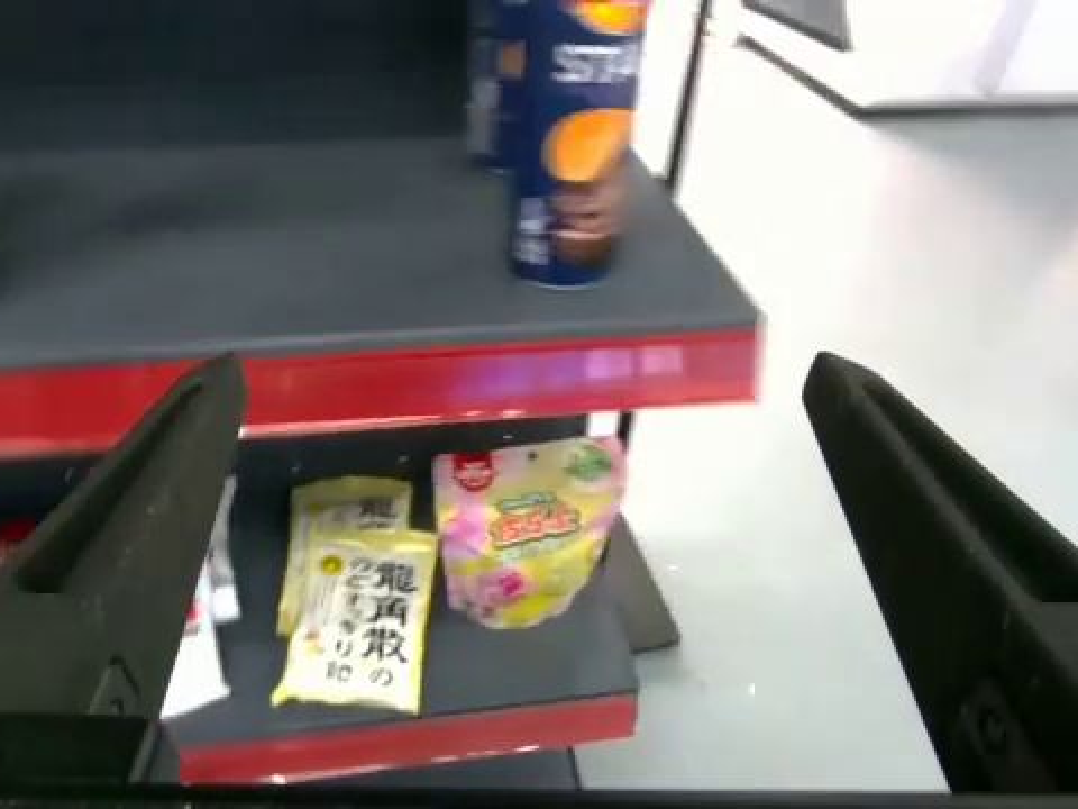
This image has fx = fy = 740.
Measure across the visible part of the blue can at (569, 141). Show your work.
Actual size ≈ 5.8 cm
Opposite edges: (519, 137), (629, 146)
Size in the image = sqrt((629 - 519)^2 + (146 - 137)^2) = 110 px
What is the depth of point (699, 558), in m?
1.516
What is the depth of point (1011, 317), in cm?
226.2
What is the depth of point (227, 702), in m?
0.690
